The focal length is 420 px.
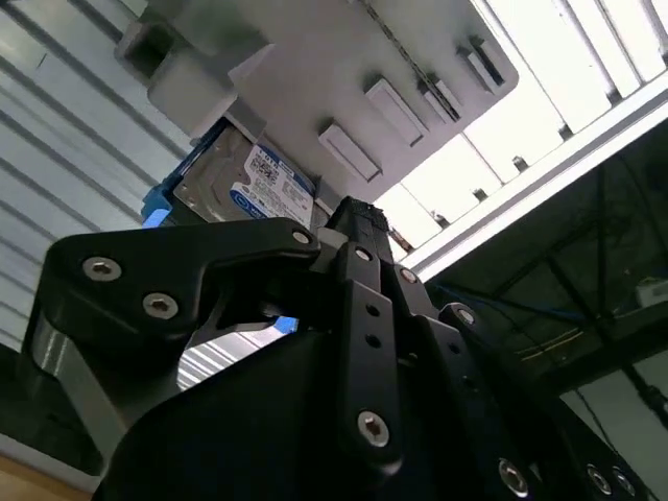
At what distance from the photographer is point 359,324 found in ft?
0.278

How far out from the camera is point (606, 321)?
52.25 inches

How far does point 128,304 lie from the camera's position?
0.223 feet

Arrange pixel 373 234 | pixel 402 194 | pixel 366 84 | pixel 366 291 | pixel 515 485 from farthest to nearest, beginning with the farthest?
1. pixel 402 194
2. pixel 366 84
3. pixel 373 234
4. pixel 366 291
5. pixel 515 485

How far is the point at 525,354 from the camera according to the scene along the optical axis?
1543 mm

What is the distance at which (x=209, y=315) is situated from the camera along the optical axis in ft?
0.315

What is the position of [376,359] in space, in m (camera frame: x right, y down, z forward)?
(0.008, 0.021, 0.078)

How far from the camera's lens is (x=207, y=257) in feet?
0.287

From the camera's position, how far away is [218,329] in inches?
3.99

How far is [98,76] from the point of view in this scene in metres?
0.310

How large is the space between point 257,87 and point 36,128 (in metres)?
0.189

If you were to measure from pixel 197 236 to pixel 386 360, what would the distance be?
4.9cm

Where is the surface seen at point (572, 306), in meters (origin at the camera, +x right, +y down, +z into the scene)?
(0.825, 0.198, 1.411)

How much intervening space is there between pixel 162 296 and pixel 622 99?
36.7 cm

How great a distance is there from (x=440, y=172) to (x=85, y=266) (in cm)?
31.4

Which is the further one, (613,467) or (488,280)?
(488,280)

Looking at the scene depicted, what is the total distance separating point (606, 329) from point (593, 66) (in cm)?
129.9

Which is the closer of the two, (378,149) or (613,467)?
(613,467)

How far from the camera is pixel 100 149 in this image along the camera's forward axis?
0.341m

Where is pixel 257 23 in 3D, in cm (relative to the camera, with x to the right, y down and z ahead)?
(-5.1, -15.4, 28.1)

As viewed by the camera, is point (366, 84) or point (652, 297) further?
point (652, 297)

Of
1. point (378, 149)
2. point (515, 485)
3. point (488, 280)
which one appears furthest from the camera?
point (488, 280)

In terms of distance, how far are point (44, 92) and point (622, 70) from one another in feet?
1.429
